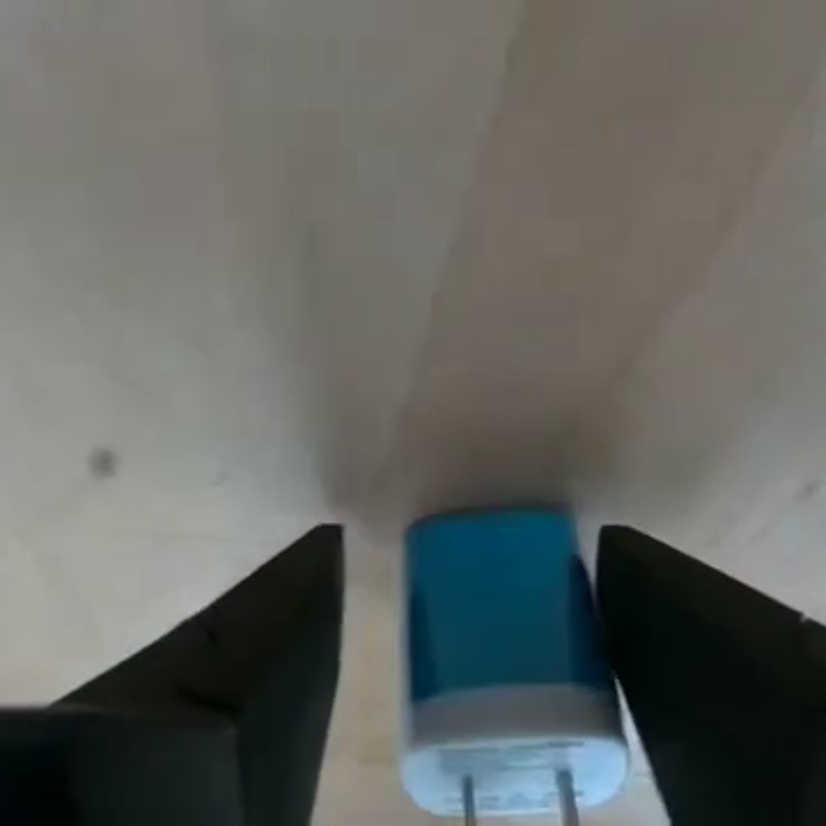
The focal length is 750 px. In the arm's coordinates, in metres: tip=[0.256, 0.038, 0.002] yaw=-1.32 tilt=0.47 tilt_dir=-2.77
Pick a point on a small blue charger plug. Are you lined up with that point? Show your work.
Small blue charger plug: at (499, 632)
Spot straight below the gripper: (469, 551)
Offset right in the image ≈ 0.001 m
Offset up in the image ≈ 0.008 m, ignoring height (the point only appears below the landing spot because of the viewpoint)
Image right, in the arm's axes = (cos(yaw), sin(yaw)) = (cos(-1.32), sin(-1.32)) = (0.248, -0.969)
Image up, in the arm's axes = (-sin(yaw), cos(yaw)) = (0.969, 0.248)
Move = offset right * image right + offset up * image up = 0.001 * (0.248, -0.969) + 0.008 * (0.969, 0.248) = (0.008, 0.001) m
Target = tip + move = (0.256, 0.038) + (0.008, 0.001) = (0.264, 0.039) m
Length of the move = sqrt(0.008^2 + 0.001^2) = 0.008 m
Lined up (within 0.02 m)? 0.008 < 0.02, so yes
